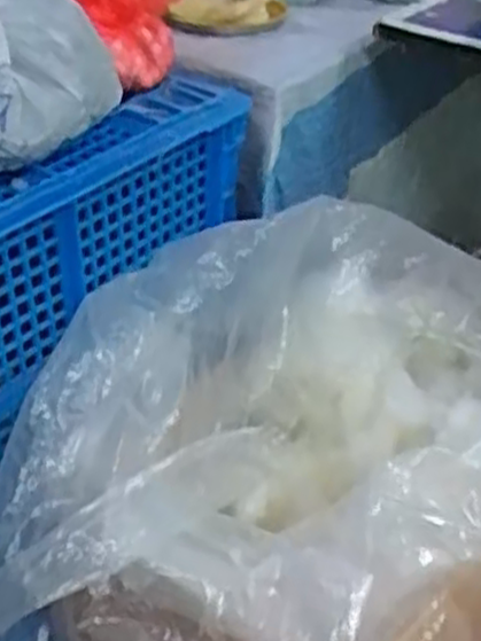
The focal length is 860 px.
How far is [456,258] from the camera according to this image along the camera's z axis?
0.76 meters

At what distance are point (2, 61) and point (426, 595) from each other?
1.513 ft

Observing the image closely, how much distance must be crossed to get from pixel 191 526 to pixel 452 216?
105.0 cm

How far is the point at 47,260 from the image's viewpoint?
0.62m

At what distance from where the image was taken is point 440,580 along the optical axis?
612mm

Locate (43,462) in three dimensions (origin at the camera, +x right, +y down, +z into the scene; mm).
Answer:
(-137, 99, 593)

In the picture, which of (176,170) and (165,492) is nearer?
(165,492)

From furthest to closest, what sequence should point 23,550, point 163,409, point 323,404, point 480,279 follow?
point 323,404 > point 480,279 > point 163,409 > point 23,550

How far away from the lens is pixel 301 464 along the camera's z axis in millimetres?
796

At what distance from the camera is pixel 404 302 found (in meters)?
0.74

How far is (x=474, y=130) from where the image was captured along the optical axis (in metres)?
1.31

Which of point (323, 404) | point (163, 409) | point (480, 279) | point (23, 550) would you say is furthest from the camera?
point (323, 404)

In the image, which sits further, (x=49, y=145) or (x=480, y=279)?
(x=480, y=279)

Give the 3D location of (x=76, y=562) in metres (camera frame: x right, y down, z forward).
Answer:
(-0.109, 0.160, 0.570)

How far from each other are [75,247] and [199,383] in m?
0.17

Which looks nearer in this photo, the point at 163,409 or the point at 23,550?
the point at 23,550

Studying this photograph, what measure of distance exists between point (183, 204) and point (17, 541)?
313 mm

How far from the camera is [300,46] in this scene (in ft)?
2.80

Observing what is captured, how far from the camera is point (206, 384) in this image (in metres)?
0.73

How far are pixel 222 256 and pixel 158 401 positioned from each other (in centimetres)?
12.7

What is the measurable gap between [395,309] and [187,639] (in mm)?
322

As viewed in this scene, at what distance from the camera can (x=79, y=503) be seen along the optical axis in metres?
0.61

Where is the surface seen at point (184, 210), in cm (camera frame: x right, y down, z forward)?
(-4.9, -9.6, 74.6)
